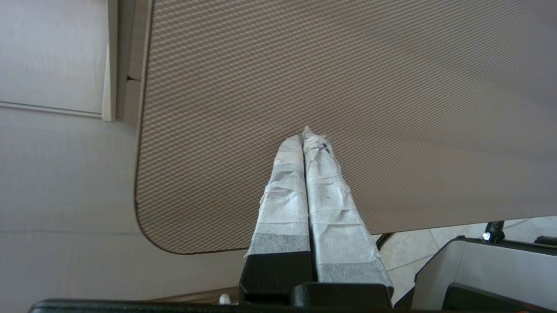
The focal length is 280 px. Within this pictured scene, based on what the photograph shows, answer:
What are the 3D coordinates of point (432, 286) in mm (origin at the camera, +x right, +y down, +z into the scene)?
(348, 295, 633)

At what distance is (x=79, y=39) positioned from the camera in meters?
0.99

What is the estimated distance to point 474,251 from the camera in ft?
1.84

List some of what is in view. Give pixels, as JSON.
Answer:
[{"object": "open door", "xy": [348, 87]}]

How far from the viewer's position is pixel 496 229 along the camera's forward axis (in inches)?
22.64

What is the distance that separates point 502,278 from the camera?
0.52 meters

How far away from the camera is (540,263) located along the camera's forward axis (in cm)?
47.6

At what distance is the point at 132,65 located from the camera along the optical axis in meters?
0.66

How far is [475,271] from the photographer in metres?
0.56

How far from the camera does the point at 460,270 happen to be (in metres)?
0.58
